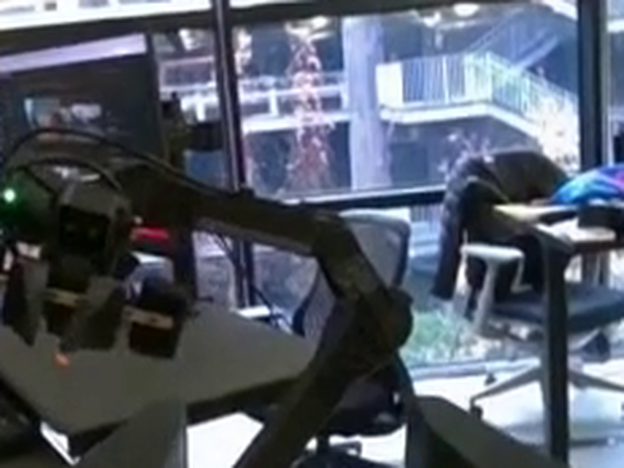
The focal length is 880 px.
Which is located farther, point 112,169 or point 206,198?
point 206,198

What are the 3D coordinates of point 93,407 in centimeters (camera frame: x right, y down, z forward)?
(-30.7, 24.2, 119.6)

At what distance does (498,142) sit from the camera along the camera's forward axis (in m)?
4.120

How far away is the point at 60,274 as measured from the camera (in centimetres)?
65.6

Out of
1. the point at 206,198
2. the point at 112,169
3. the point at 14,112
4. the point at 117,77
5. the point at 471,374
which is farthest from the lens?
the point at 471,374

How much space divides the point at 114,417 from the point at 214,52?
2811 mm

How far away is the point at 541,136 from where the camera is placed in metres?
4.143

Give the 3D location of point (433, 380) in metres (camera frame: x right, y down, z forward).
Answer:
(0.532, 0.659, 3.995)

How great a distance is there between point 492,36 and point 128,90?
3038mm

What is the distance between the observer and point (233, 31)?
3854 mm

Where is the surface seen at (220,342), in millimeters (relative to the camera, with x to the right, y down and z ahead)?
(-158, 183, 1469)

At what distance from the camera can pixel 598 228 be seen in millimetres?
2623

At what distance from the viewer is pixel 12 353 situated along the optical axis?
1.472 m

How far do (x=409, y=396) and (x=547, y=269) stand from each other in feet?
2.049

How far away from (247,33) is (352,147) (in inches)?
26.94

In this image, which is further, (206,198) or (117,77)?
(117,77)

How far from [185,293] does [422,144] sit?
3.455 meters

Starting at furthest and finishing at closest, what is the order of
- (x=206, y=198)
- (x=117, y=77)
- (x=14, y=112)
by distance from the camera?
(x=14, y=112) > (x=117, y=77) > (x=206, y=198)

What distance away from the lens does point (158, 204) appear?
0.759 metres

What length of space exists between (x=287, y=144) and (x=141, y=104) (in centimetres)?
274.6

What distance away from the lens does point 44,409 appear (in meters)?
1.207

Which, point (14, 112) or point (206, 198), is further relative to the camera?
point (14, 112)

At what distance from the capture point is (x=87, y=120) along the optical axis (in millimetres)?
1353
